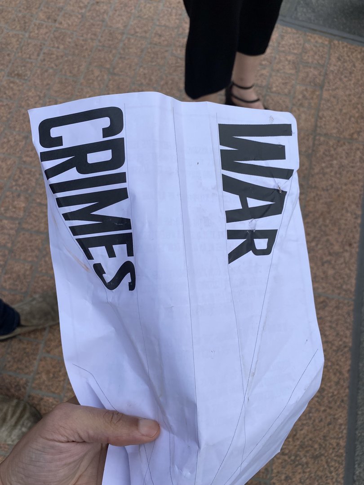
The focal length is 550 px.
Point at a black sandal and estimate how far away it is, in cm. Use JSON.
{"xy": [232, 95], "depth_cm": 139.8}
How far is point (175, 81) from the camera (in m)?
1.47
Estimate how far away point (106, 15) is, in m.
1.57
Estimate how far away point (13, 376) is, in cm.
116.5
